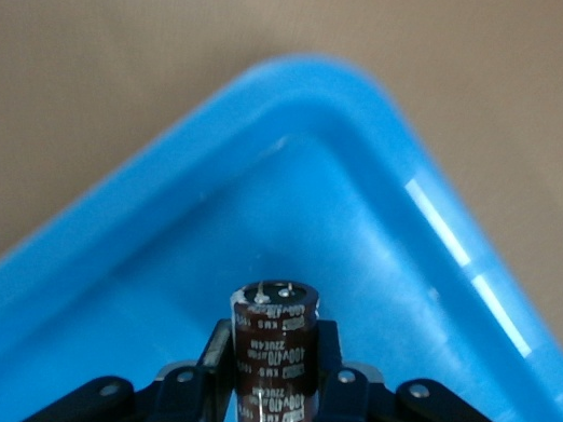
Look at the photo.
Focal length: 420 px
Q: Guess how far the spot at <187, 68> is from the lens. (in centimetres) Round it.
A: 17 centimetres.
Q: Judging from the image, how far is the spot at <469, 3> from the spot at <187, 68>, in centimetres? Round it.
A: 12 centimetres.
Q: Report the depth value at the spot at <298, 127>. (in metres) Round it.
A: 0.16 metres.
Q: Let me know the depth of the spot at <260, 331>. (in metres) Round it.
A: 0.13 metres.
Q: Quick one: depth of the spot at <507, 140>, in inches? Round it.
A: 7 inches.
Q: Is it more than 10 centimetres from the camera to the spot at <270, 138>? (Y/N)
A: Y.
